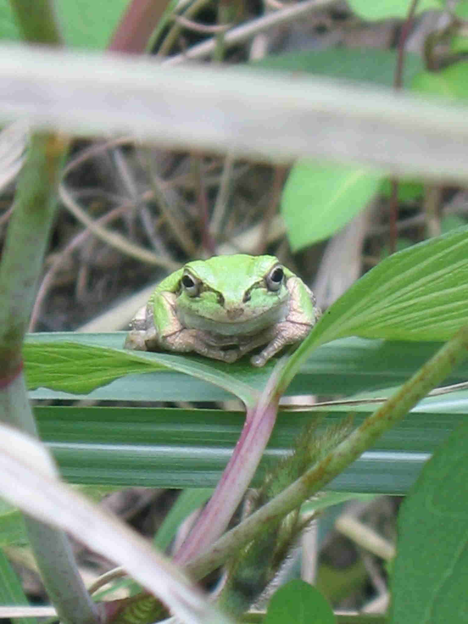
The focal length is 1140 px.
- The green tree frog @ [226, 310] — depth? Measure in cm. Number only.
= 16.1
